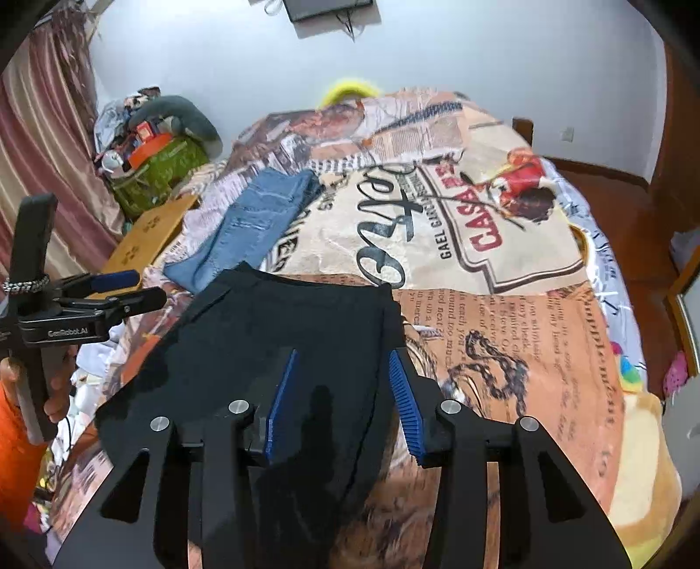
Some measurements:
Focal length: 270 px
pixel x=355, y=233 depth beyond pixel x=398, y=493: 7.4 inches
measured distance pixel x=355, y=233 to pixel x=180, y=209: 26.2 inches
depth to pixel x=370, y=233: 12.3 inches
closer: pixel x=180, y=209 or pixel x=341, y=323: pixel x=341, y=323
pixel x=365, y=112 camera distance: 21.9 inches
